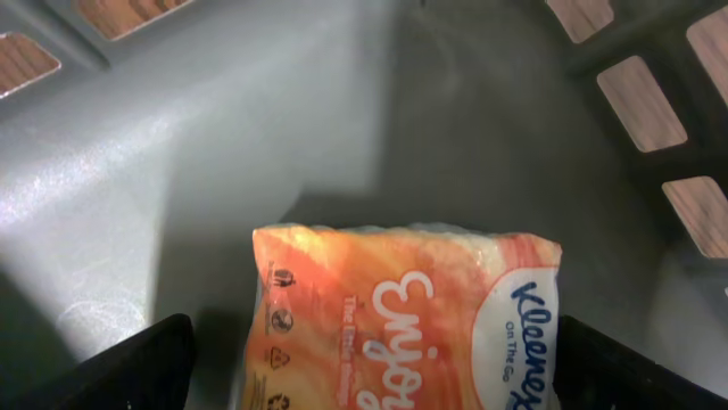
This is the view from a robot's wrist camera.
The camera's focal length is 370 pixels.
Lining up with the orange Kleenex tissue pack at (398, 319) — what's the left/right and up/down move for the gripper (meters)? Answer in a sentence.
I'd say 0.008 m right and 0.016 m up.
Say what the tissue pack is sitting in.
A grey plastic basket or bin
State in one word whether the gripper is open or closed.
Open
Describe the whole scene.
An orange and red Kleenex On The Go tissue pack is between two black gripper fingers at the bottom of the view. Around it is a grey plastic basket or bin with slotted sides, and a brown wood-grain surface shows through the openings.
